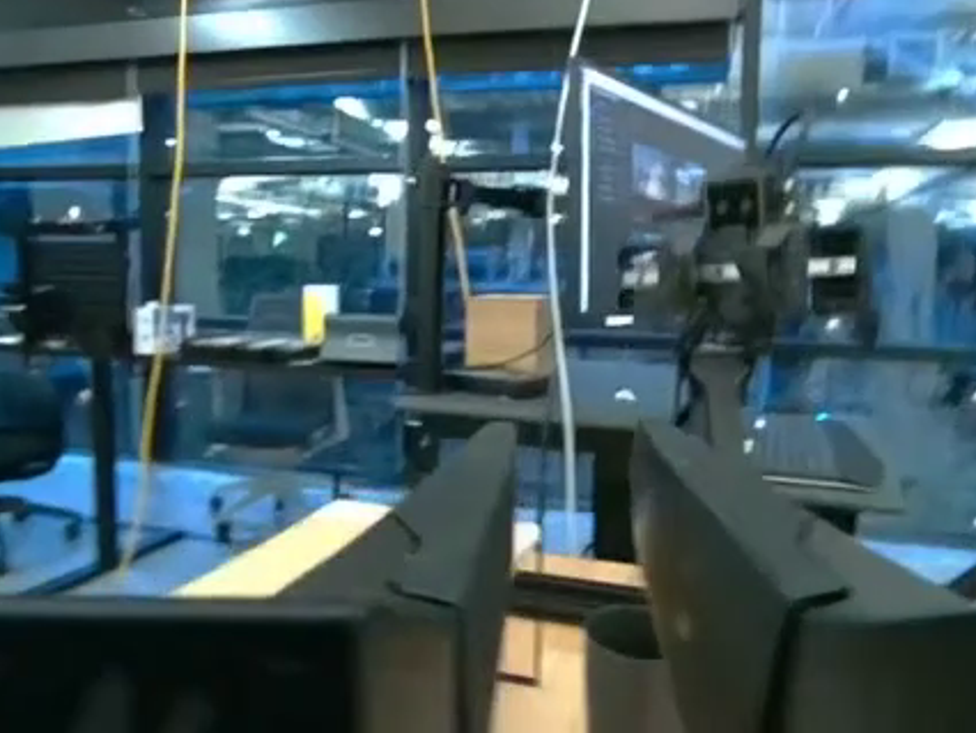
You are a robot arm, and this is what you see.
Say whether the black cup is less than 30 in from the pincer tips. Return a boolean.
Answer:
true
